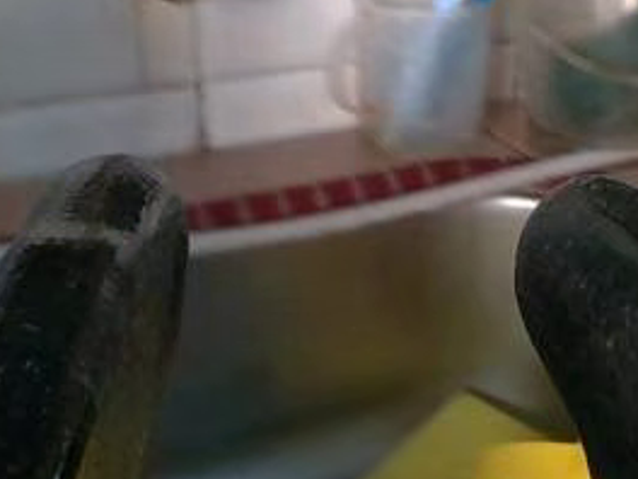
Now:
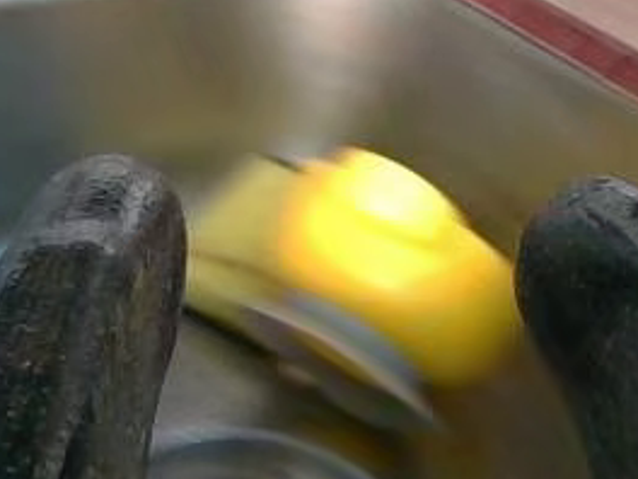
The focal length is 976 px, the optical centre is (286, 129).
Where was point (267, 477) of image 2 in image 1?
out of view
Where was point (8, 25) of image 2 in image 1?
[214, 269]
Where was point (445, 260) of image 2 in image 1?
out of view
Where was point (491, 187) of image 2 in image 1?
out of view
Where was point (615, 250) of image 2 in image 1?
on the gripper
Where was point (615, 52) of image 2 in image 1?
out of view
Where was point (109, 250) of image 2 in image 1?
on the gripper
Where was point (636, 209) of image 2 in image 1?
on the gripper
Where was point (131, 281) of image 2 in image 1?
on the gripper
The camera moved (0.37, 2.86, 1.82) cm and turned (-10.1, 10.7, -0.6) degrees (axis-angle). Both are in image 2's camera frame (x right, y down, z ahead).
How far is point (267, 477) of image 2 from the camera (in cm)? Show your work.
Same point in image 1: out of view, so can't triangulate
Depth by eye ≈ 36.7 cm
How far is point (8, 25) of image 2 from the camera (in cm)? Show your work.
Same point in image 1: (214, 269)
Lens distortion: small
Corrected for the turn = (214, 269) rotated by (10.1, -10.7, 0.6) degrees = (27, 95)
Shift in y = 95 - 25 = 70 px
Pixels from centre = 95 - 129 = -34 px
Depth = (focal length × move down - pixels from centre × move ahead) / shift = (976 × 2.86 - (-34) × 1.82) / 70 = (2791.36 - (-61.88)) / 70 = 2853.24 / 70 = 40.8 cm
